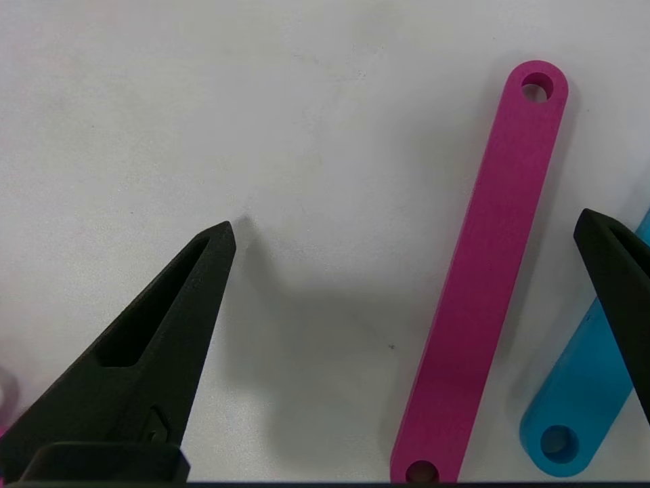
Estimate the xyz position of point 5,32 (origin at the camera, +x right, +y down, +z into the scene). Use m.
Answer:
(-0.106, -0.070, 0.159)

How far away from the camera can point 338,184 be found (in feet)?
0.44

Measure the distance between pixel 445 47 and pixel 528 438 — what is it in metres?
0.12

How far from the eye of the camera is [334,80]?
0.453 feet

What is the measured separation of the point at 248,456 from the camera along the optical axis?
0.424 ft

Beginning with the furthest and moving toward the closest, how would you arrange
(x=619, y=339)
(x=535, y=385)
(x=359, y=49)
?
(x=359, y=49) > (x=535, y=385) > (x=619, y=339)

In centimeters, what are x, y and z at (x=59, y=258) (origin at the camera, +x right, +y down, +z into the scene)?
(-8.2, 0.5, 14.6)

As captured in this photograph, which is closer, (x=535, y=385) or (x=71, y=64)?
(x=535, y=385)

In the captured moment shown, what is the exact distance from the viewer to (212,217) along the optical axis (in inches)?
5.49

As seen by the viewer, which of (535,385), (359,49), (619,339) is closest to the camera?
(619,339)

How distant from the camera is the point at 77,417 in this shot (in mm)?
72

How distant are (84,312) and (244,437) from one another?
0.205ft

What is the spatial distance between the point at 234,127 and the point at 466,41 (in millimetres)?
77

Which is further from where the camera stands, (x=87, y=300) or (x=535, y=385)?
(x=87, y=300)

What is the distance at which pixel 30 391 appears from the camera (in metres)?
0.14

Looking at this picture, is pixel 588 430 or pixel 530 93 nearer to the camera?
pixel 588 430

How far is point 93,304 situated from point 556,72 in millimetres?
154

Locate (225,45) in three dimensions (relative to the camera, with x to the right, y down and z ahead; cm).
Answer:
(-3.1, -6.4, 14.5)

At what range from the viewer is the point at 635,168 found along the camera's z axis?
12.0 centimetres

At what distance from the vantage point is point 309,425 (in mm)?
127

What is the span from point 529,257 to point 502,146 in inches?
1.30

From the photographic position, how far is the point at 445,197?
0.13m
